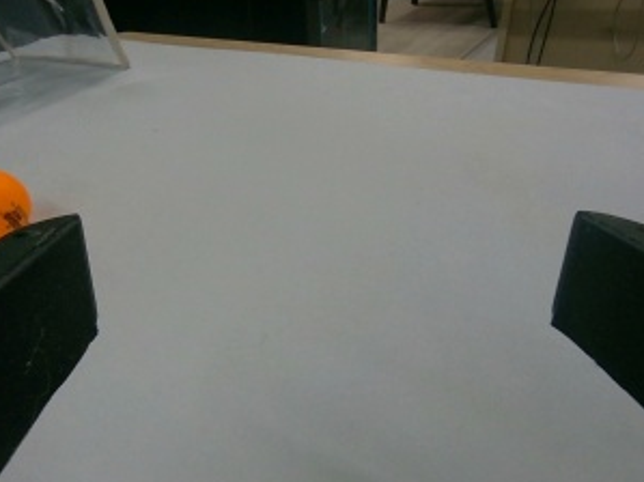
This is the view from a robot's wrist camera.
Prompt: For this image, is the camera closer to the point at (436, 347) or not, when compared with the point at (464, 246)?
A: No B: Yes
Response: B

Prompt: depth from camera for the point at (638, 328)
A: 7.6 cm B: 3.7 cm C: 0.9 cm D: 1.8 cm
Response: A

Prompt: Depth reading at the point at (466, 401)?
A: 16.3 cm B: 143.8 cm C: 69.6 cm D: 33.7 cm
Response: A

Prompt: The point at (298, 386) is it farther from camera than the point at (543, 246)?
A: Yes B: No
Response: B

